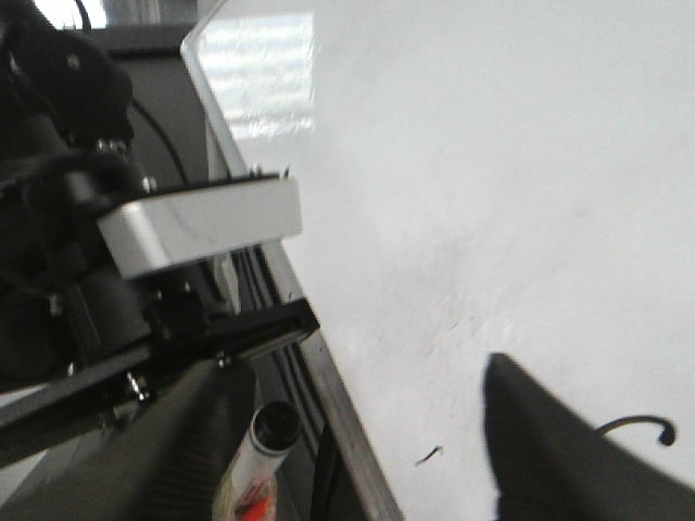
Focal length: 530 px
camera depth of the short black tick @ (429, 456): 30.9 centimetres
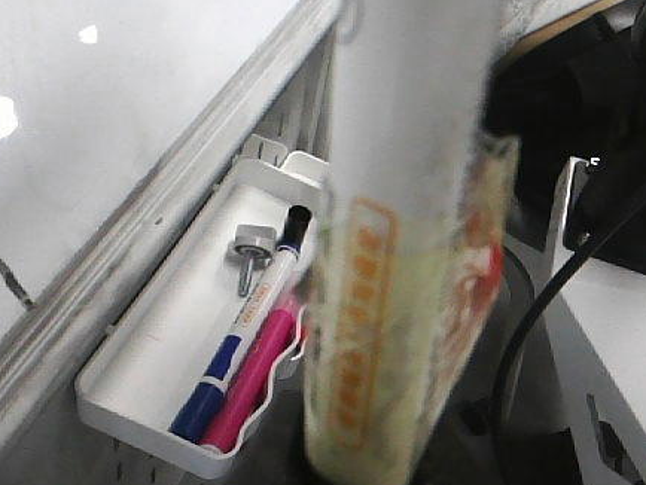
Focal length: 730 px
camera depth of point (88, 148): 23.8 centimetres
